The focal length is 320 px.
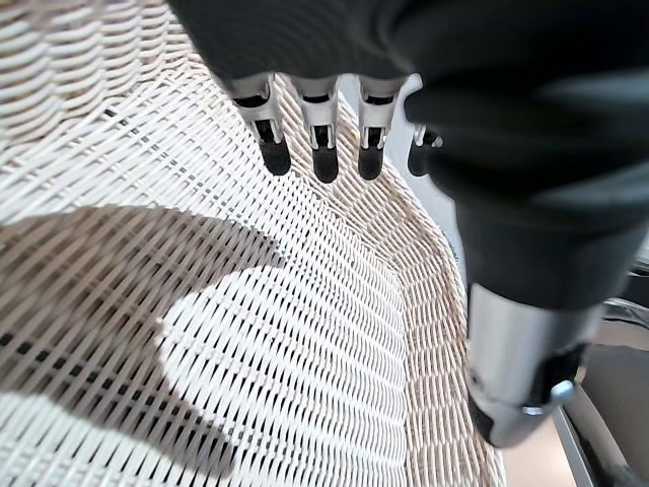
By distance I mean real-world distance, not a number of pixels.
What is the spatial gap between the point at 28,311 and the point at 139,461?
0.223ft

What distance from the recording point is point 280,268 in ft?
0.706

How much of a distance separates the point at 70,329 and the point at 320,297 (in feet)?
0.480

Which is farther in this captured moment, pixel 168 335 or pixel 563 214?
pixel 168 335

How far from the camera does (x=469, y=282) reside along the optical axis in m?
0.074

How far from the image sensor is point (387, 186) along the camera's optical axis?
279 millimetres

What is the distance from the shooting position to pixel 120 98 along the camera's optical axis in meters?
0.164

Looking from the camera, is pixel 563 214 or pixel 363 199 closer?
pixel 563 214

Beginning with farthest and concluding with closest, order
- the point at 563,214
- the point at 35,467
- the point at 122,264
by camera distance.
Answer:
the point at 122,264
the point at 35,467
the point at 563,214

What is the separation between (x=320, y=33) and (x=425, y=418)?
10.37 inches

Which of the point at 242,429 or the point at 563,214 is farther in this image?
the point at 242,429

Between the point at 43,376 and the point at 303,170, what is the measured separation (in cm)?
20.7

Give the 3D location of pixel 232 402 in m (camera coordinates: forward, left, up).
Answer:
(0.161, 0.050, -0.071)

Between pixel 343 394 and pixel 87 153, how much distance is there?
0.197 metres

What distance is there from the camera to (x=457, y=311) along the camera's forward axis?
0.958 feet

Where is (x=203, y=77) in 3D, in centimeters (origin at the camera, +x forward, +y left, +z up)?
(22.0, 8.9, 12.7)

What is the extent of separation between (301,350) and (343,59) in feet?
0.554

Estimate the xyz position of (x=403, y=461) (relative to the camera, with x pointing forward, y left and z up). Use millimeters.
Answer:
(234, -52, -147)

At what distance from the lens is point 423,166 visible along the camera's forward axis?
5.92 inches

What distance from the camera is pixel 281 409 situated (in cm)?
18.0

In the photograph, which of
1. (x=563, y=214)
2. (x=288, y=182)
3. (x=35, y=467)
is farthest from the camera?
(x=288, y=182)

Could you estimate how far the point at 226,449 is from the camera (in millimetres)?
150

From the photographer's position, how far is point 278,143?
135 millimetres
